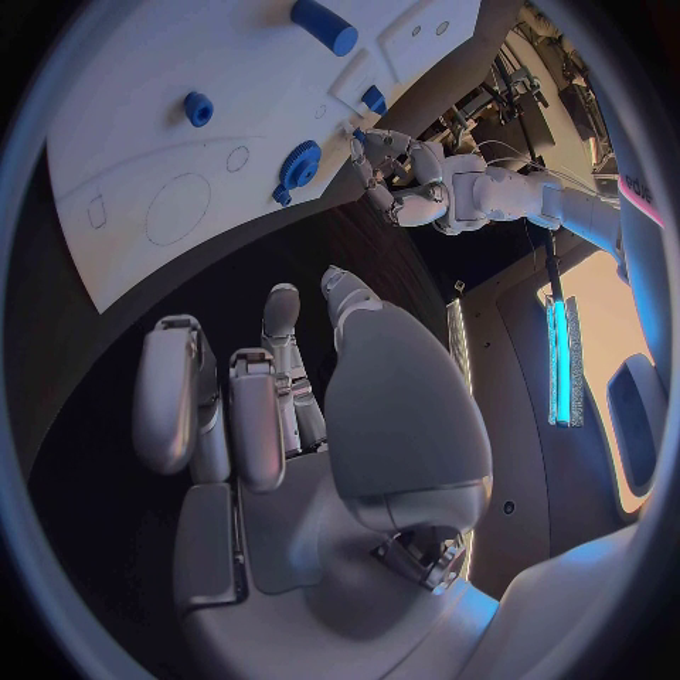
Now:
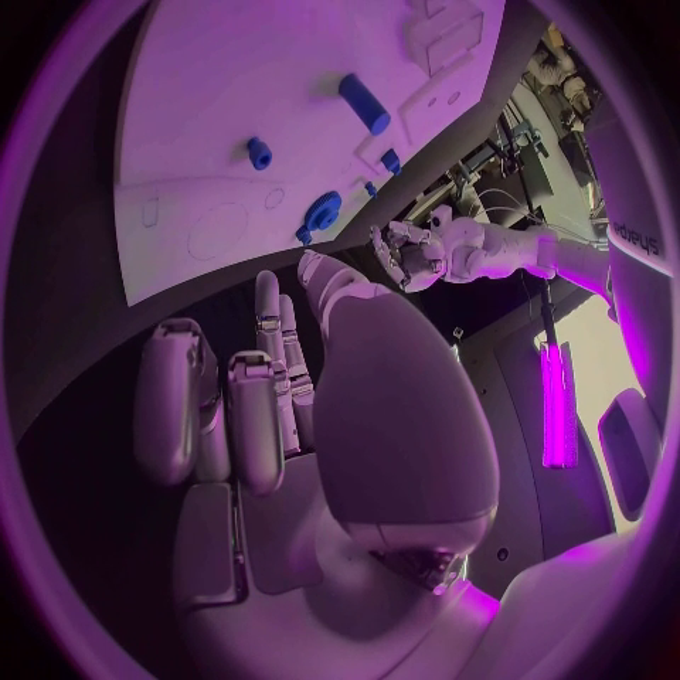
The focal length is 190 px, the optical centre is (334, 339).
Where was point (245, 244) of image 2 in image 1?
[214, 216]
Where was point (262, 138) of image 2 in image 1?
[200, 90]
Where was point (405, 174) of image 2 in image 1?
[394, 118]
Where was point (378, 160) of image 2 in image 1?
[359, 100]
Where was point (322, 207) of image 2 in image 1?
[297, 160]
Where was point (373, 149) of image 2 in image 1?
[351, 86]
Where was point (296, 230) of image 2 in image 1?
[272, 190]
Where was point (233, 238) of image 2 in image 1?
[197, 213]
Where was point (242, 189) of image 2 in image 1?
[194, 155]
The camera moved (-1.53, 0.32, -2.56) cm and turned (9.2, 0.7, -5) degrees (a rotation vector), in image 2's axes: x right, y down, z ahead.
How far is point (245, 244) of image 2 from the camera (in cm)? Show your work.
In image 1: (214, 216)
Lens distortion: too large to triangulate
Depth ≈ 20.1 cm
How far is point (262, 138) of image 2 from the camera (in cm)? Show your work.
In image 1: (200, 90)
Lens distortion: too large to triangulate
Depth ≈ 10.0 cm
